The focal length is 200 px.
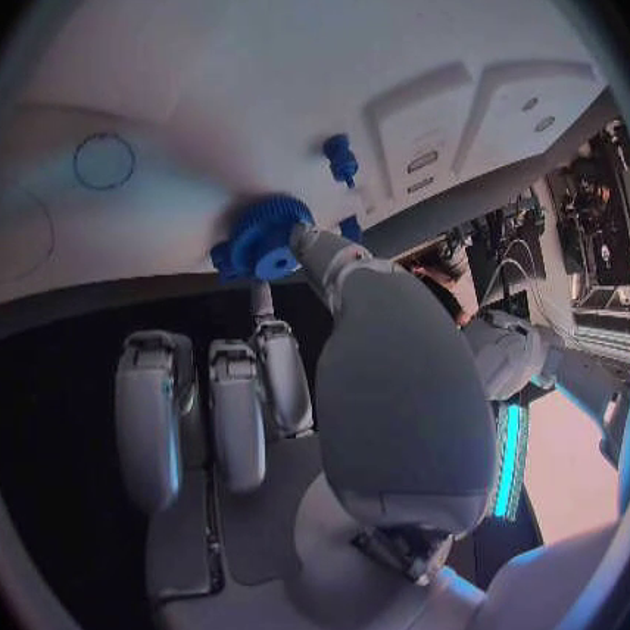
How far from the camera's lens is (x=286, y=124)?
67mm

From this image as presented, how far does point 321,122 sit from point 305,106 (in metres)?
0.013

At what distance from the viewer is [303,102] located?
6.0cm

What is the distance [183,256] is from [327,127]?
116 millimetres

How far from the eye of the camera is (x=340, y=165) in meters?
0.087

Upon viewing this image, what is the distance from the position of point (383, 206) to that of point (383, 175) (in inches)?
2.49

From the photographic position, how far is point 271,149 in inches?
3.04

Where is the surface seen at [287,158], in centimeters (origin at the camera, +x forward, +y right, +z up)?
(8.7, -1.3, 6.3)

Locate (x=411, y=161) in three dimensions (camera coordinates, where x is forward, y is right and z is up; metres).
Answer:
(0.109, 0.065, 0.083)

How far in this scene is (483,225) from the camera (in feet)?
2.006

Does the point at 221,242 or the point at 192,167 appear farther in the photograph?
the point at 221,242

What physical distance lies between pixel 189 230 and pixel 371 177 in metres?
0.126

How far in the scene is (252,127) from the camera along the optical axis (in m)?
0.062

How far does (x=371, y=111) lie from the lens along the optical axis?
72mm

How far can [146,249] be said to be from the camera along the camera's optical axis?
91mm

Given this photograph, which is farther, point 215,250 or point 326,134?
point 215,250

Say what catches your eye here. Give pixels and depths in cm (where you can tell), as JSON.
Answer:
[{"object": "board", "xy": [187, 72]}, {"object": "small blue peg", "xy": [340, 158], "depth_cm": 8.6}, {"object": "gear", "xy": [267, 237], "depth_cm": 12.7}]

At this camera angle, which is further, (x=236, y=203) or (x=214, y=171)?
(x=236, y=203)
